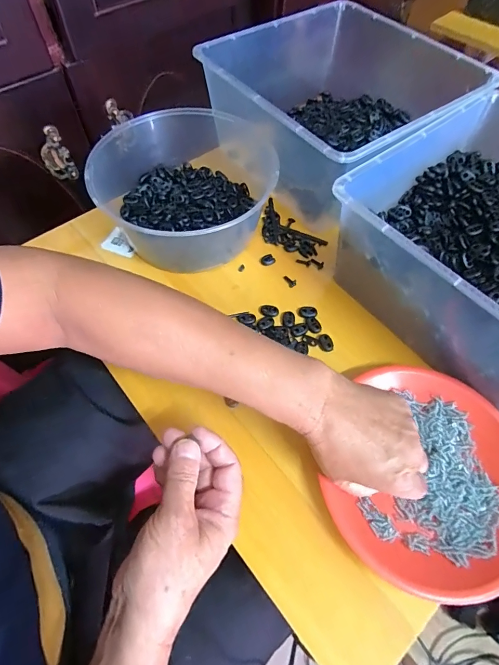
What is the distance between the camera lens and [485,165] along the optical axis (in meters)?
0.468

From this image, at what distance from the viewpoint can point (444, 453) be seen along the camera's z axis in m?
0.368

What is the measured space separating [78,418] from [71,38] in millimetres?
492

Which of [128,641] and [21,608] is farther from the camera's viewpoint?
[21,608]

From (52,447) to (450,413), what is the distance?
417mm

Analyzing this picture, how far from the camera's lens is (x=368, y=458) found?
294 millimetres

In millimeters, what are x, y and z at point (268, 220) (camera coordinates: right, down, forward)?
(27, -161, 519)

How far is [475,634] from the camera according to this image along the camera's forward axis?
0.529 m

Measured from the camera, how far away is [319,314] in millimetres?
452

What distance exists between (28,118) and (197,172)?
0.787 ft

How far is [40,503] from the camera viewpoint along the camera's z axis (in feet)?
1.248

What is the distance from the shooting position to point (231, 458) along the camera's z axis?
0.309 m

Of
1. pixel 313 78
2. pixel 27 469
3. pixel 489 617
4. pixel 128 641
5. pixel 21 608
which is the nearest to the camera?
pixel 128 641

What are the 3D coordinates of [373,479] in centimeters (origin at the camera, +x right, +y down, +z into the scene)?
(9.7, 11.5, 29.7)

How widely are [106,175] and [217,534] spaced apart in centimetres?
46.5

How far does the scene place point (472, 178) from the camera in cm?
46.4

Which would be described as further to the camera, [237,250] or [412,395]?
[237,250]

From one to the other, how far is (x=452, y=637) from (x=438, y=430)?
1.177ft

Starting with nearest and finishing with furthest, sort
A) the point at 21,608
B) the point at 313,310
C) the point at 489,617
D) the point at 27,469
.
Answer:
the point at 21,608, the point at 27,469, the point at 313,310, the point at 489,617

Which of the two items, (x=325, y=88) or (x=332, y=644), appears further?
(x=325, y=88)

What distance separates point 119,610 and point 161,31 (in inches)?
26.91

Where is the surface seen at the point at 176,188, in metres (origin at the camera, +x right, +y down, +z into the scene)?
(-0.104, -0.208, 0.518)

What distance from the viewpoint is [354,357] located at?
424 mm
